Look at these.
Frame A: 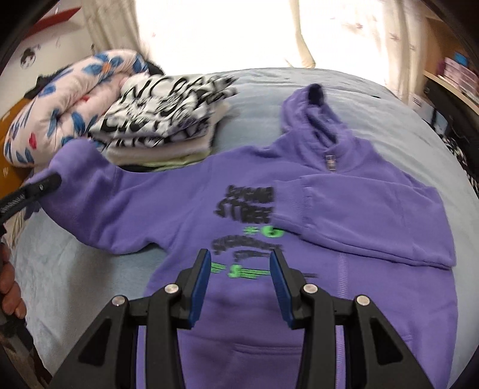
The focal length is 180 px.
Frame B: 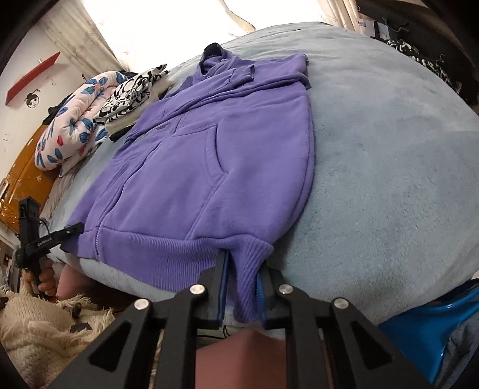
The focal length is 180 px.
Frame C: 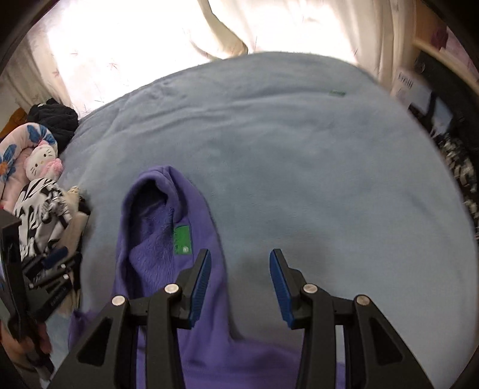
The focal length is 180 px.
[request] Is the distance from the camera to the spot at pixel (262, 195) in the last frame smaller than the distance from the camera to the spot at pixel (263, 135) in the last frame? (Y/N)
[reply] Y
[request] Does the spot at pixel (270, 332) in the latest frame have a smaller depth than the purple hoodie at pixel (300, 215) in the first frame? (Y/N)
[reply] Y
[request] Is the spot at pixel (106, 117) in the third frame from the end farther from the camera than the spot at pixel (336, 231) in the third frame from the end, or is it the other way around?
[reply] the spot at pixel (106, 117) in the third frame from the end
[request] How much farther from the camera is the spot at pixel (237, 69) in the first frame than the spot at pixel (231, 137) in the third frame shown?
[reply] 59.9 cm
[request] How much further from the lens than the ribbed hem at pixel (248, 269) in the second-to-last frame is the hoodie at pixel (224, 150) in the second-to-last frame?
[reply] 10.1 cm
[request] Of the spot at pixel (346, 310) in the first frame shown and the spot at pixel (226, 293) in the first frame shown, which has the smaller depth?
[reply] the spot at pixel (346, 310) in the first frame shown
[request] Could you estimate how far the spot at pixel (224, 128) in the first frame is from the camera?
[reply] 44.9 cm
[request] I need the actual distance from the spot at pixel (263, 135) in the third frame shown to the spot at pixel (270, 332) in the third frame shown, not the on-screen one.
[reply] 31.5 cm
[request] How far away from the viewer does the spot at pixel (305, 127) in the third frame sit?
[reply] 31.9 cm
